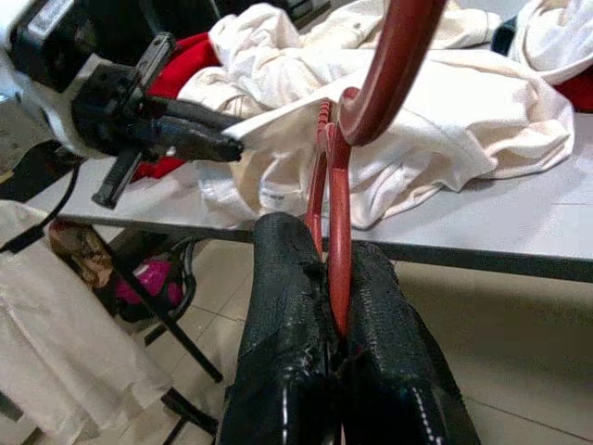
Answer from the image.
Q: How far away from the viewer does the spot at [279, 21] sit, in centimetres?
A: 44.0
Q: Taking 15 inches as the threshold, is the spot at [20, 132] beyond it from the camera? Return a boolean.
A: false
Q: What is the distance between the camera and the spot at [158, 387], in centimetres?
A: 83.9
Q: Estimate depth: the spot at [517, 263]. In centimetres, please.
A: 20.4
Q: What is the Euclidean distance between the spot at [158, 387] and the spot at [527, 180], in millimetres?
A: 857
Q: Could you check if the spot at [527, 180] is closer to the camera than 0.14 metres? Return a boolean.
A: false
